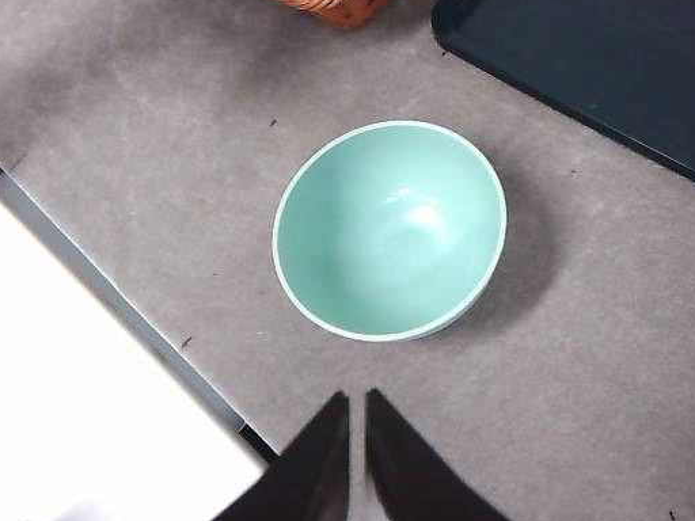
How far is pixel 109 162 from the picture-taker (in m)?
0.45

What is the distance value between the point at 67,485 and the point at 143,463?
0.05 meters

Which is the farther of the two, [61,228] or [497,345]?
[61,228]

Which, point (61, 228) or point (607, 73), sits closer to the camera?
point (607, 73)

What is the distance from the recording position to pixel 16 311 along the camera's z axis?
0.42 meters

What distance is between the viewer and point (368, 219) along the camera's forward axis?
35.9 cm

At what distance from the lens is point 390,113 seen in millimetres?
395

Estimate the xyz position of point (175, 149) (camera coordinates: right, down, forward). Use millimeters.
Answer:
(-122, -79, 436)

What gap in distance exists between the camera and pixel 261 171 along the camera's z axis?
1.339ft

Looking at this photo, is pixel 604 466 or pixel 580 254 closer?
pixel 604 466

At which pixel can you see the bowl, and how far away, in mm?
(391, 227), 359 mm

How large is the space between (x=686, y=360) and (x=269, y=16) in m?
0.36

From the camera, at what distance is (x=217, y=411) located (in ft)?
1.18

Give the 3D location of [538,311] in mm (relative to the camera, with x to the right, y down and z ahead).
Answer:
(101, 27, 323)

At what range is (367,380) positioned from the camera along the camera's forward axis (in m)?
0.34

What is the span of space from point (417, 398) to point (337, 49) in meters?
0.25

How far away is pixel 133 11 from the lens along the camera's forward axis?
501mm

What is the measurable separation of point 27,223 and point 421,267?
30.1 centimetres
